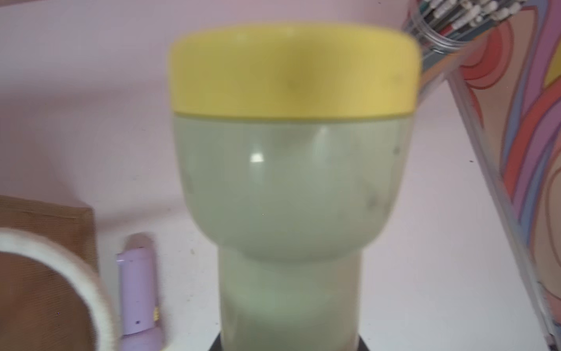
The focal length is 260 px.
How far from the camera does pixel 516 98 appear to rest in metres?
0.35

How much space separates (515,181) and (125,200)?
0.54 metres

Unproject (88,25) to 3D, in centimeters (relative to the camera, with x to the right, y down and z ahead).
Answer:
(-29.2, -21.2, 42.8)

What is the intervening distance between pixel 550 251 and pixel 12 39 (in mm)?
812

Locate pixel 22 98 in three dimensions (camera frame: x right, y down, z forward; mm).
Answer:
(-364, -100, 393)

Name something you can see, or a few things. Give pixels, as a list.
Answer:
- green flashlight (289, 199)

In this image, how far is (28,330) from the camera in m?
0.24

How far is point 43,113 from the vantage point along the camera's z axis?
388 mm

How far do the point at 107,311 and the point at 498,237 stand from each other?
45.8cm

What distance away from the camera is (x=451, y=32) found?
0.779 feet

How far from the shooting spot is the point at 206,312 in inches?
12.70

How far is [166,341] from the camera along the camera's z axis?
314mm

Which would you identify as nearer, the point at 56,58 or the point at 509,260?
the point at 509,260

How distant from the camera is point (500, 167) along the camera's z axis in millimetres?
385

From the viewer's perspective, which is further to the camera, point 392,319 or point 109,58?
point 109,58

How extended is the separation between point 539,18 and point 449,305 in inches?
13.61

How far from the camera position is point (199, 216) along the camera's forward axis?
0.07 m
